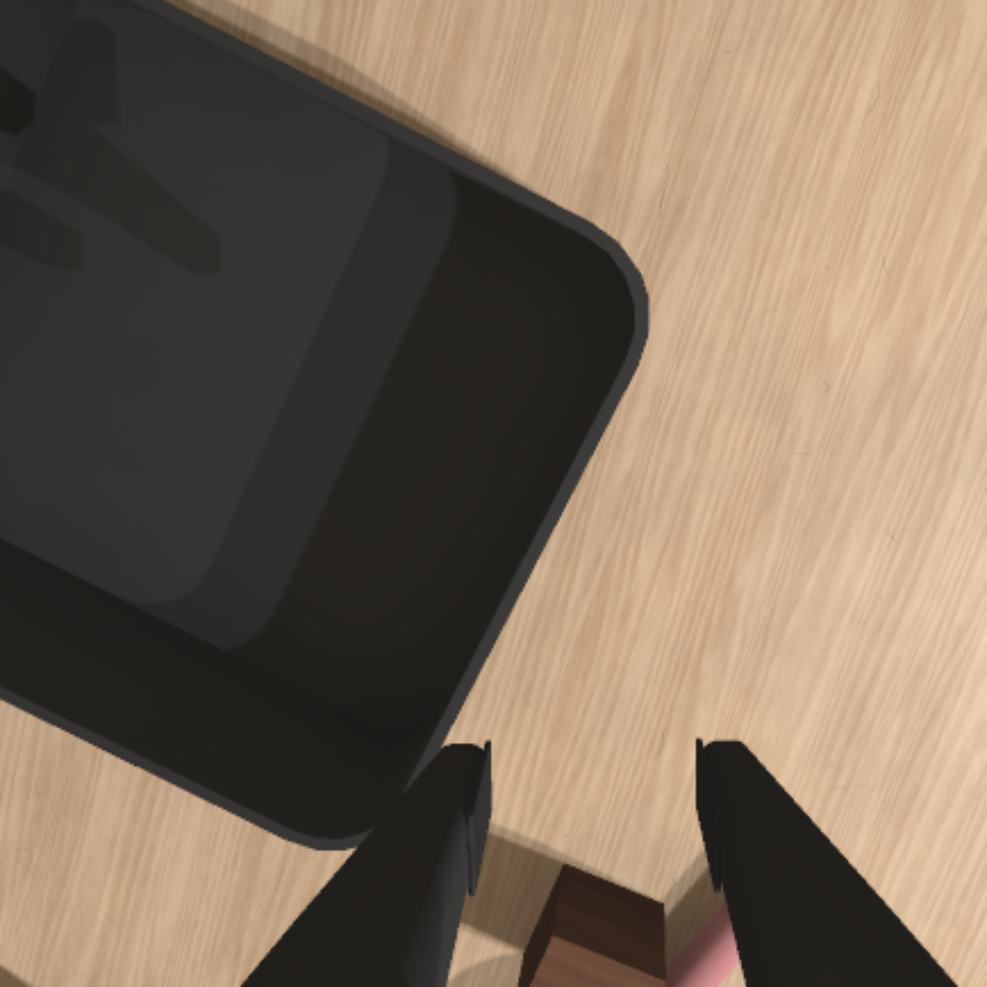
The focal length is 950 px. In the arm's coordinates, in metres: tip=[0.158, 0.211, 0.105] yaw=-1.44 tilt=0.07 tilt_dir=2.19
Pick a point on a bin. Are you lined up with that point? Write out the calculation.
Bin: at (208, 383)
Where the gripper would land: (625, 511)
Error right in the picture ~ -0.134 m
Error up in the picture ~ 0.044 m
Picture right, in the arm's axes = (cos(yaw), sin(yaw)) = (cos(-1.44), sin(-1.44)) = (0.130, -0.991)
Picture up, in the arm's axes = (-sin(yaw), cos(yaw)) = (0.991, 0.130)
Move = error right * picture right + error up * picture up = -0.134 * (0.130, -0.991) + 0.044 * (0.991, 0.130) = (0.026, 0.139) m
Goal = tip + move = (0.158, 0.211) + (0.026, 0.139) = (0.184, 0.350) m
Distance to move = sqrt(0.026**2 + 0.139**2) = 0.141 m
Lined up (within 0.02 m)? 0.141 >= 0.02, so no
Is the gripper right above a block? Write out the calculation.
Block: at (594, 940)
Where the gripper would land: (625, 511)
Error right in the picture ~ -0.009 m
Error up in the picture ~ -0.132 m
Picture right, in the arm's axes = (cos(yaw), sin(yaw)) = (cos(-1.44), sin(-1.44)) = (0.130, -0.991)
Picture up, in the arm's axes = (-sin(yaw), cos(yaw)) = (0.991, 0.130)
Move = error right * picture right + error up * picture up = -0.009 * (0.130, -0.991) + (-0.132) * (0.991, 0.130) = (-0.132, -0.008) m
Goal = tip + move = (0.158, 0.211) + (-0.132, -0.008) = (0.026, 0.203) m
Distance to move = sqrt((-0.132)**2 + (-0.008)**2) = 0.132 m
Lined up (within 0.02 m)? 0.132 >= 0.02, so no
